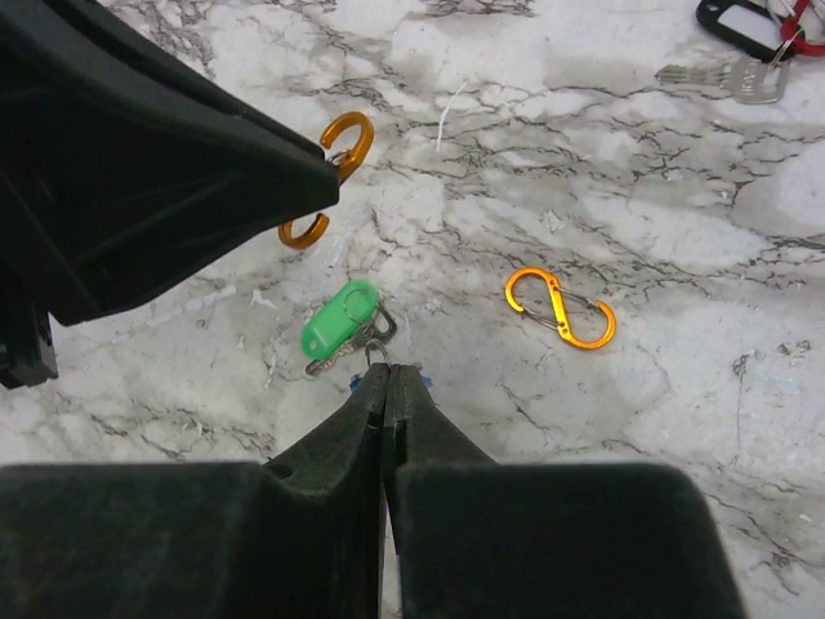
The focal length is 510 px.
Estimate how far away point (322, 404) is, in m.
0.253
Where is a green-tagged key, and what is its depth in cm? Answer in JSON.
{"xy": [353, 306], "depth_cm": 25.2}
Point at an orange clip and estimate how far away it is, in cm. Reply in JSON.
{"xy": [560, 323], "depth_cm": 22.1}
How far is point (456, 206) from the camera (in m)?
0.254
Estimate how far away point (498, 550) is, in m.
0.031
